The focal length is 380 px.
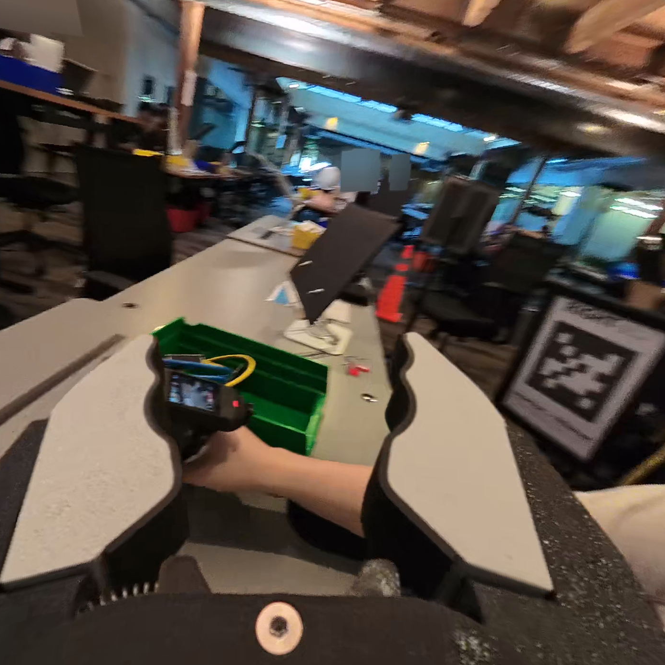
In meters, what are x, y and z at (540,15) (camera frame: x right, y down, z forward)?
(2.458, -3.838, 5.371)

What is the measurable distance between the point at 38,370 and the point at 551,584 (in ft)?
2.30

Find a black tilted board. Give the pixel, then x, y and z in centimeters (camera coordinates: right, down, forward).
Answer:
(341,257), at (1.3, -17.9, 97.2)

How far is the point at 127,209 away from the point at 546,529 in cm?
168.6

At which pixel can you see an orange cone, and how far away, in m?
[393,292], 3.801 m

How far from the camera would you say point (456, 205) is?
194.0cm

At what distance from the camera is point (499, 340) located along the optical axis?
8.454 ft

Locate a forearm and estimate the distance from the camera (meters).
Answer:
(286, 475), 0.386 meters

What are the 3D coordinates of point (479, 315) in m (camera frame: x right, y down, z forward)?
(0.895, -0.091, 2.589)

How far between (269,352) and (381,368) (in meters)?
0.48

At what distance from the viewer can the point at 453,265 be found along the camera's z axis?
2.96 meters

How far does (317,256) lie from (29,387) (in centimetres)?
78.9

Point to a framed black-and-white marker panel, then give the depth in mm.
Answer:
(579, 371), 809 mm

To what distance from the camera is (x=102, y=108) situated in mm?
2443

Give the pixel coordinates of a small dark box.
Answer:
(180, 358)

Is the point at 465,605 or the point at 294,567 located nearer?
the point at 465,605

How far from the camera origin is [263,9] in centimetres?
522.7

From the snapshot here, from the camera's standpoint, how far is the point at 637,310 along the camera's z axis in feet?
2.42

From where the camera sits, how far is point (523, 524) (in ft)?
0.23

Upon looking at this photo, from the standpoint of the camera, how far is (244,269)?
1549 mm
